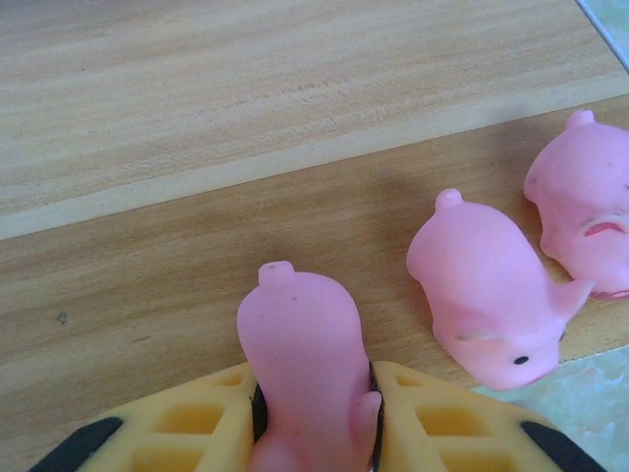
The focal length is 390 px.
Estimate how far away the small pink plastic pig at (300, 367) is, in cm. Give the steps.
Physical size ~ 2.3 cm
Edges: (254, 372), (367, 362)
Apparent size = sqrt((367 - 254)**2 + (372 - 362)**2) = 113 px
Depth = focal length * physical size / apparent size = 390 * 2.3 / 113 = 7.9 cm
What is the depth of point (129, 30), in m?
0.16
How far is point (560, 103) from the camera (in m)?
0.14
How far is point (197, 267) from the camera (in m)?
0.12
